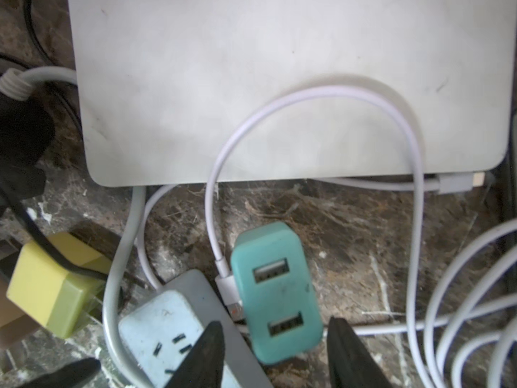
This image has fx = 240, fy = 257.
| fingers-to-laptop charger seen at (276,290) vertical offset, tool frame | up 0.011 m |
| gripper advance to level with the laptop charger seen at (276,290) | 0.010 m |
